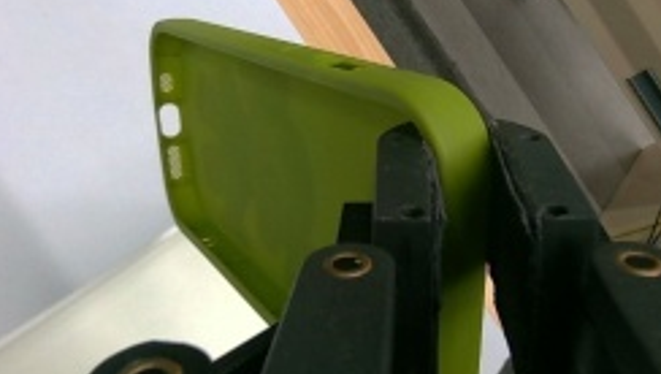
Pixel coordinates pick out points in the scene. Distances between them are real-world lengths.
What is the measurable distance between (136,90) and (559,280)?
35.6cm

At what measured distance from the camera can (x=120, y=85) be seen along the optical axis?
0.38m

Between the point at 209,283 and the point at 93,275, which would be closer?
the point at 93,275

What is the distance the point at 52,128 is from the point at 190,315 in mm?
132

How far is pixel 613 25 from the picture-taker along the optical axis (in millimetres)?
1275

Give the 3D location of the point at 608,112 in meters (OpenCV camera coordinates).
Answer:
(0.934, -0.247, 1.866)

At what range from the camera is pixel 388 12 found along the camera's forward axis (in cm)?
146.1

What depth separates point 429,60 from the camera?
1.48 meters

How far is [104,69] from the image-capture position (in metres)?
0.38

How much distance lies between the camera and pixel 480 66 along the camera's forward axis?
158.6 centimetres

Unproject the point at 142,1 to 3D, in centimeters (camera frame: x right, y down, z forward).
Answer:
(-12.6, -12.6, 40.7)

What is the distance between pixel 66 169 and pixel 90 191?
0.02 m

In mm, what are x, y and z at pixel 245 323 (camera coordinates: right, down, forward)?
(-50, 82, 374)

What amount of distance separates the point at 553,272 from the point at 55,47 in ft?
1.20

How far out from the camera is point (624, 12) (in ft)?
4.07

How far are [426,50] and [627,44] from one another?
19.33 inches

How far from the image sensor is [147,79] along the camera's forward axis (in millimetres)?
392

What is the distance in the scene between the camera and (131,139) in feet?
1.23
